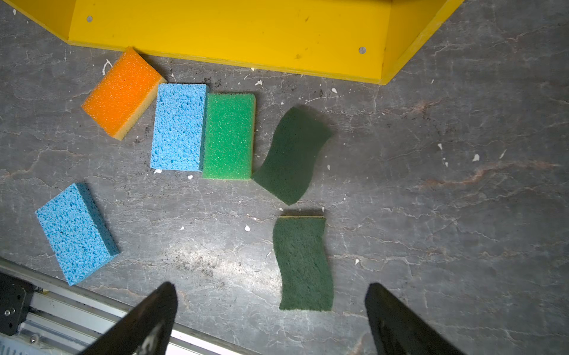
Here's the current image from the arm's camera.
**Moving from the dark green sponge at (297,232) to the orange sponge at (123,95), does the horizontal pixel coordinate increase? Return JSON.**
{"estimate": "no"}

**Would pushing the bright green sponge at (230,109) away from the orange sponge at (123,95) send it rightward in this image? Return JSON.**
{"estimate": "yes"}

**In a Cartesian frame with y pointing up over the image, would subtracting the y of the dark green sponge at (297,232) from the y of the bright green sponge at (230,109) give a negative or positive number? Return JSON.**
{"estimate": "positive"}

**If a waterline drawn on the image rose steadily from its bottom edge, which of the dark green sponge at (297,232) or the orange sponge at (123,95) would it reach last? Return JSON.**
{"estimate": "the orange sponge"}

